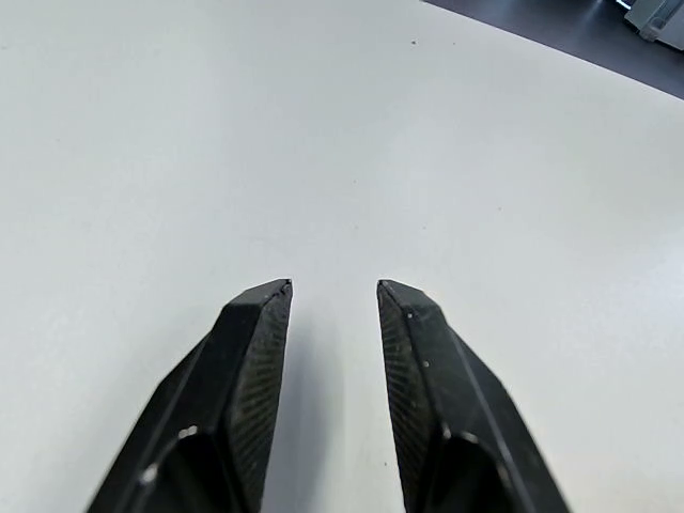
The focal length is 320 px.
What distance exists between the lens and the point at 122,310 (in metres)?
0.113

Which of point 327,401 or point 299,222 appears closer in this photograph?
point 327,401

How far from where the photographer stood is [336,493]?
92 mm

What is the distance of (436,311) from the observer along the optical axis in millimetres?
70

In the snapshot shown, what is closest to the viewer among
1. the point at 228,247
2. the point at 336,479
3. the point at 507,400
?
the point at 507,400

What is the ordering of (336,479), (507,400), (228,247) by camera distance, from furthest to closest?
1. (228,247)
2. (336,479)
3. (507,400)

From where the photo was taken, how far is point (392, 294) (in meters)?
0.080

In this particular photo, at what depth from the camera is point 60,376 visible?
99mm

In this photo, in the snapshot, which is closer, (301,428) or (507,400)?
(507,400)

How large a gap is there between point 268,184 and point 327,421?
0.107 meters

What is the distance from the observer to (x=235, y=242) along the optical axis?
13.4 cm

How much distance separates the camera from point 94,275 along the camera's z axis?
118mm

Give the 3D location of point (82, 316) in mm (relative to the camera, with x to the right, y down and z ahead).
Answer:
(-87, 15, 110)

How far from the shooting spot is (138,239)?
0.417ft

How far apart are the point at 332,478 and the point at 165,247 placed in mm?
102

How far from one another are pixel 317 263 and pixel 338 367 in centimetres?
4.5

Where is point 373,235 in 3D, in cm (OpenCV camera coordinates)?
(1.5, -1.7, 14.8)

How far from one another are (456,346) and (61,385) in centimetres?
11.4

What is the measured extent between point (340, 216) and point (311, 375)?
7.4 cm

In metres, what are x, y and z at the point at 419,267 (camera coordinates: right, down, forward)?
(0.035, -0.002, 0.143)

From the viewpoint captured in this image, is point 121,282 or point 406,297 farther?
point 121,282

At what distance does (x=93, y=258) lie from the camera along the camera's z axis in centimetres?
12.0

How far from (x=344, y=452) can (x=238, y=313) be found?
5.8cm
